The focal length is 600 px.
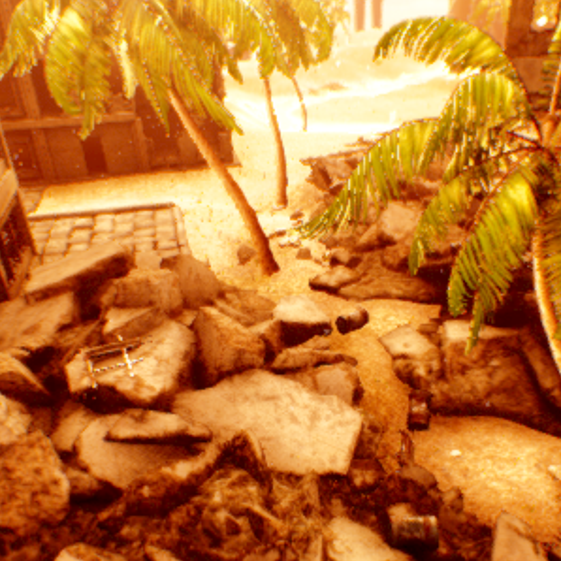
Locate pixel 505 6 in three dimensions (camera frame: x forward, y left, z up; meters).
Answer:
(60.54, -21.43, 25.25)

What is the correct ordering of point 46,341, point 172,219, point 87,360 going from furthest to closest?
point 172,219 → point 46,341 → point 87,360

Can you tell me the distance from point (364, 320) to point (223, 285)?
17.1 ft

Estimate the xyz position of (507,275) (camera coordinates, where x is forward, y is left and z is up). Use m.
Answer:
(8.83, -3.35, 0.02)

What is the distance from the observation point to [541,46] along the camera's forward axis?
13.2 m

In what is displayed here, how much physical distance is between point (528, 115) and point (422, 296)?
10666 mm

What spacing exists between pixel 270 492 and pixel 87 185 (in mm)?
27158

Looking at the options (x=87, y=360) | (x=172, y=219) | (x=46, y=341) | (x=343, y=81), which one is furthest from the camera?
(x=343, y=81)

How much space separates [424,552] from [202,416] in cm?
525

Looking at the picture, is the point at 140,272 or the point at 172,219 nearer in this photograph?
the point at 140,272

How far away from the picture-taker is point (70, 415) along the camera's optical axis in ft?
39.6

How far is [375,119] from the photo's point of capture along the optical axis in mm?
59180

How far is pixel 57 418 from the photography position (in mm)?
12178

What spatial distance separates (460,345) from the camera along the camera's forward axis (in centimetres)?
1464

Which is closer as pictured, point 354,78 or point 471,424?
point 471,424

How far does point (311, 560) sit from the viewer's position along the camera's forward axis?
342 inches

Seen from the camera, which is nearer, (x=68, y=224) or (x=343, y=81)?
(x=68, y=224)

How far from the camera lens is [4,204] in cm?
1944

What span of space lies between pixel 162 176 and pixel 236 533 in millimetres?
27713

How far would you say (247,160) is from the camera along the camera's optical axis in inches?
1479

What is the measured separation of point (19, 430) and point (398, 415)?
845cm

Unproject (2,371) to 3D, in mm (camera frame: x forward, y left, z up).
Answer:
(11932, 5427, -1871)

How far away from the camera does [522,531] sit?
9.34m
